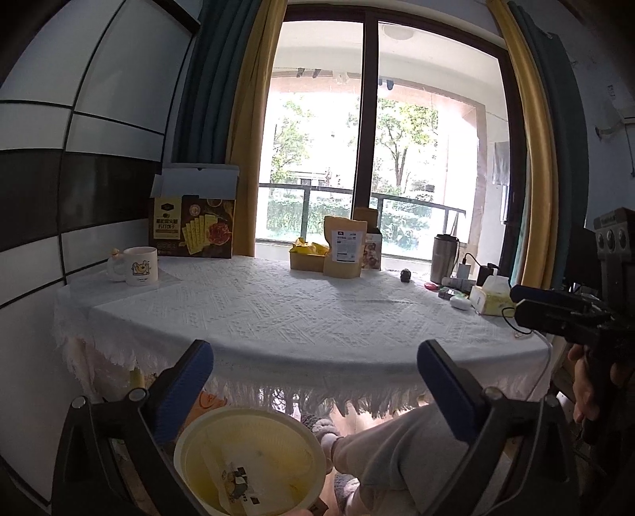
**Question:** Is the snack box near x=193, y=228 or the cream-yellow trash bin near x=246, y=415 the nearer one?
Options: the snack box | the cream-yellow trash bin
**Answer:** the cream-yellow trash bin

**Question:** Is pixel x=148, y=167 or pixel x=454, y=155 the nearer one?
Options: pixel x=454, y=155 | pixel x=148, y=167
**Answer:** pixel x=148, y=167

**Question:** Is pixel x=282, y=333 or the white-clothed table near x=318, y=314 the nearer one?
Options: the white-clothed table near x=318, y=314 | pixel x=282, y=333
**Answer:** pixel x=282, y=333

**Question:** Is pixel x=492, y=253 or pixel x=348, y=251 the nearer one?
Options: pixel x=492, y=253 | pixel x=348, y=251
**Answer:** pixel x=348, y=251

